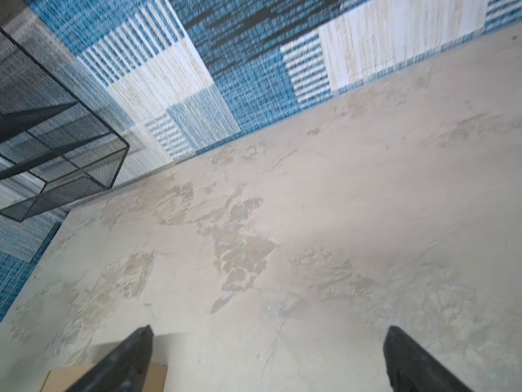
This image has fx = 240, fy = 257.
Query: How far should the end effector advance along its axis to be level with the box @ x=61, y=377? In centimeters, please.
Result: 11 cm
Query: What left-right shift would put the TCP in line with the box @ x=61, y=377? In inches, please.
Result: 10 in left
